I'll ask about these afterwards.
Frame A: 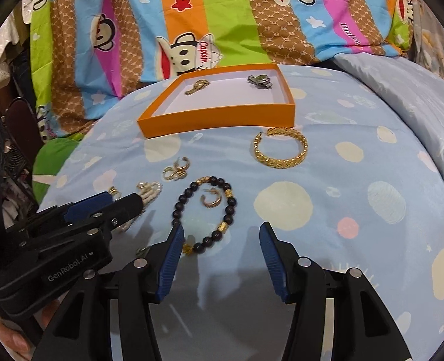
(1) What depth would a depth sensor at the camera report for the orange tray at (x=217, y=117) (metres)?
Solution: 0.207 m.
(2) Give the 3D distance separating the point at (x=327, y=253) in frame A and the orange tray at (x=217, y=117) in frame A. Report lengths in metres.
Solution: 0.180 m.
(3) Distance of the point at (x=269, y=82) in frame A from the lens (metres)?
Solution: 0.283 m.
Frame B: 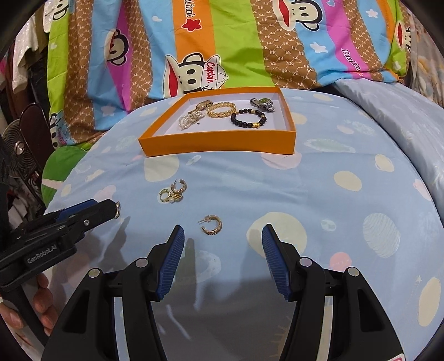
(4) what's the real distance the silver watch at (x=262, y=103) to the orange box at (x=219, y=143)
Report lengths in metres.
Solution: 0.144 m.
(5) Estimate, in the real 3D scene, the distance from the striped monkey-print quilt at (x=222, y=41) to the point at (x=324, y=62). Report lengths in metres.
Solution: 0.335 m.
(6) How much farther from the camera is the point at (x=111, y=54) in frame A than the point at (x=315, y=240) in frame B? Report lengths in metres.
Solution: 0.375 m.
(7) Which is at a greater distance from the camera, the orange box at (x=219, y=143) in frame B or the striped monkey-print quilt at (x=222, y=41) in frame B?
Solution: The striped monkey-print quilt.
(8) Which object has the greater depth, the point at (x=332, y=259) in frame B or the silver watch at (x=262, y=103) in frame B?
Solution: The silver watch at (x=262, y=103) in frame B.
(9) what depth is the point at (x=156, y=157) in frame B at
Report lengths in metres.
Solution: 0.223 m.
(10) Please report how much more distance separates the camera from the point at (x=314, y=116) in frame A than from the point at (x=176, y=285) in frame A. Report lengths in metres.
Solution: 0.096 m.
